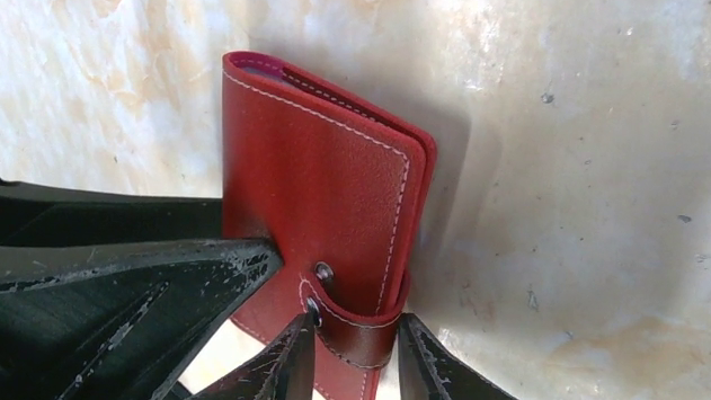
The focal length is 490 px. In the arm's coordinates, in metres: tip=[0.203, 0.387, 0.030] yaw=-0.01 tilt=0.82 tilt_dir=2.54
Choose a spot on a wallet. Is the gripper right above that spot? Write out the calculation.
Wallet: pixel (328, 161)
Going straight down, the gripper lands at: (356, 321)
Offset right in the picture ≈ -0.004 m
Offset up in the picture ≈ 0.050 m
Picture right, in the arm's axes = (cos(yaw), sin(yaw)) = (cos(-0.01), sin(-0.01)) = (1.000, -0.010)
Picture up, in the arm's axes = (-sin(yaw), cos(yaw)) = (0.010, 1.000)
Move = offset right × picture right + offset up × picture up = -0.004 × (1.000, -0.010) + 0.050 × (0.010, 1.000) = (-0.004, 0.050) m
New position = tip + move = (0.203, 0.387) + (-0.004, 0.050) = (0.199, 0.437) m
Length of the move = √((-0.004)² + 0.050²) = 0.050 m
Lined up (within 0.02 m)? 0.050 ≥ 0.02, so no
